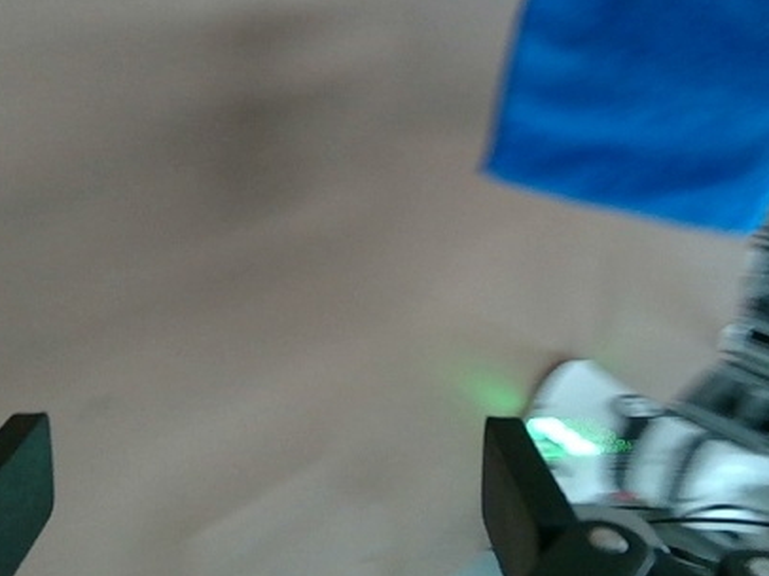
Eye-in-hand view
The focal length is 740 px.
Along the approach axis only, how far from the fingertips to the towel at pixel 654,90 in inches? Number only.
12.2
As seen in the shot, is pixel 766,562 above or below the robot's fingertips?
below
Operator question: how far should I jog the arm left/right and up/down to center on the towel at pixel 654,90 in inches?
8.9 to the right, 3.7 up
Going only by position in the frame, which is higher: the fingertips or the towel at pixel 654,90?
the towel at pixel 654,90
